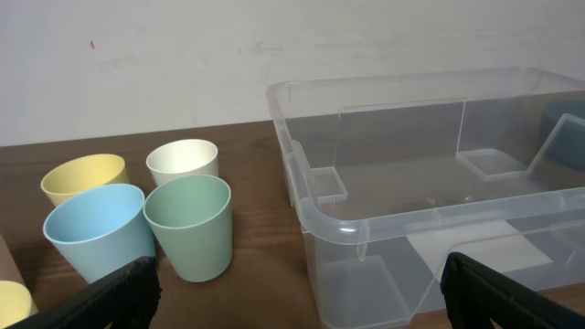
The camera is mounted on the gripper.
Given the light blue cup near (111, 238), is the yellow cup near (94, 170) down or up from it in the picture?
Up
With fingertips that can travel 10cm in a straight line, would the gripper fail to reach the pale green cup near (187, 205)? True or false?
True
Can you tell me if the container near (430, 176) is right or left of the pale green cup near (187, 205) in this shot?
Right
For lining up with the yellow cup near (94, 170), which lateral direction is correct for the gripper?
Left
The light blue cup near (111, 238) is staying where it is; to get the white cup near (186, 158) there, must it go farther from the camera or closer to it?
Closer
